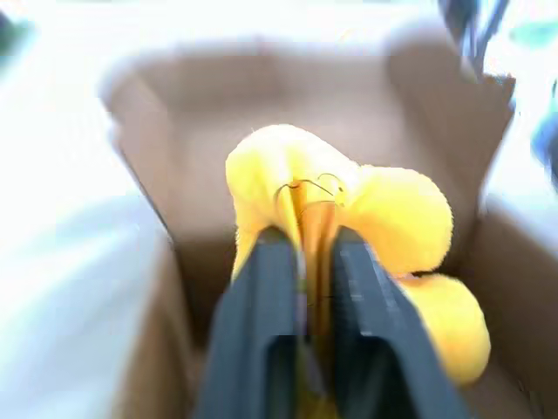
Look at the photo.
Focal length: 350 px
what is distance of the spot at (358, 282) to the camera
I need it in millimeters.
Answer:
The depth is 64 millimeters.
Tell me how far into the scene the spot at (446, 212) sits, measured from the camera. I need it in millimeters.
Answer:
About 106 millimeters.
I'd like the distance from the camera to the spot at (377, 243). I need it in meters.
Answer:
Close to 0.102 meters.
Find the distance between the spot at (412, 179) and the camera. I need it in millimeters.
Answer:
Approximately 107 millimeters.
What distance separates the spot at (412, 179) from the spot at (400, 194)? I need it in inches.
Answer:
Straight line: 0.4 inches.
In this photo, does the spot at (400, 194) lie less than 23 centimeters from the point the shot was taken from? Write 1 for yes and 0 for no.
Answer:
1
